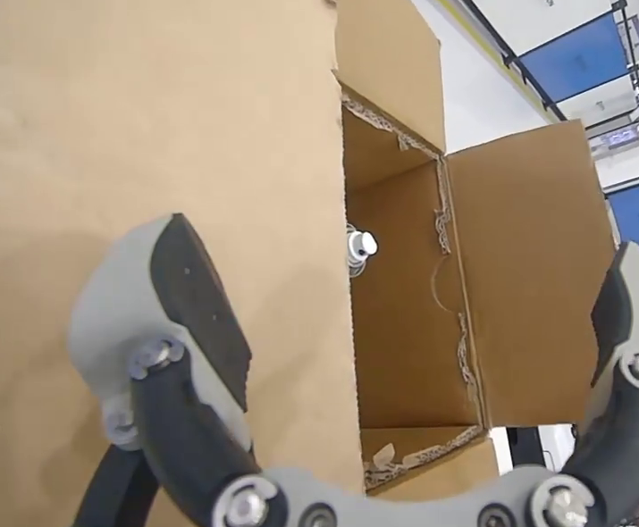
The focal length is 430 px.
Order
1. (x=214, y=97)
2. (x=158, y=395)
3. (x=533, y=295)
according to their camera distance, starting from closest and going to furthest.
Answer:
(x=158, y=395), (x=214, y=97), (x=533, y=295)

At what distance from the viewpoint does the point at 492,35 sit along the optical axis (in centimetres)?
337.5

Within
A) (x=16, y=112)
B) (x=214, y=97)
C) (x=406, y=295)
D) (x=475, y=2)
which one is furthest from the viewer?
(x=475, y=2)

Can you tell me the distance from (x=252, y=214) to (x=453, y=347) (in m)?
0.225

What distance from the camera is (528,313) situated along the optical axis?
31.0 centimetres

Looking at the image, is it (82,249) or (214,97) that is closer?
(82,249)

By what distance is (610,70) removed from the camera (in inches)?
155.94

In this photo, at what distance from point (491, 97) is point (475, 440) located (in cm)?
343.7

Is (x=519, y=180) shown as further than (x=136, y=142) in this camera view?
Yes

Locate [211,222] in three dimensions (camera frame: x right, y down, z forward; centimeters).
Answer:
(-4.1, -1.6, 17.3)

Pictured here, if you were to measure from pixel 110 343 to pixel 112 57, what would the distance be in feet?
0.415

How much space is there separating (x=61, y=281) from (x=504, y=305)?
285 millimetres

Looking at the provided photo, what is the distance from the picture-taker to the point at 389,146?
34.5 centimetres

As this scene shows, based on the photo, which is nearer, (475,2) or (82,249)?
(82,249)

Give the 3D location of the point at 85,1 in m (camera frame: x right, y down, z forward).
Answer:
(-0.085, -0.095, 0.161)

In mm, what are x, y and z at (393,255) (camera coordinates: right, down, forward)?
(68, -7, 389)

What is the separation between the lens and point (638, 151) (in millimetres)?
5653

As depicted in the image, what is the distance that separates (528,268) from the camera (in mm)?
311

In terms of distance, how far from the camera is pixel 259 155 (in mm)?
200

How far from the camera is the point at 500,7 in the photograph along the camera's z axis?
3053 millimetres

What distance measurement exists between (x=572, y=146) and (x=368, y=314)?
0.230 meters

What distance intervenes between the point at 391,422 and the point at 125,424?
325mm

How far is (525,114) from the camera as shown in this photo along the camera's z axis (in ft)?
12.747
